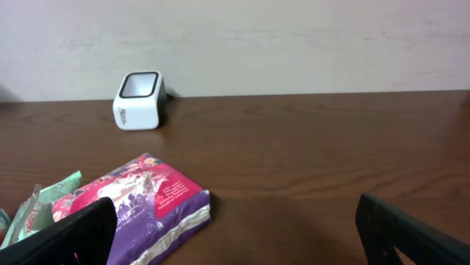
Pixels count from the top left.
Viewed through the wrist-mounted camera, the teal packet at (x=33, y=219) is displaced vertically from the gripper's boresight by 115 mm down.
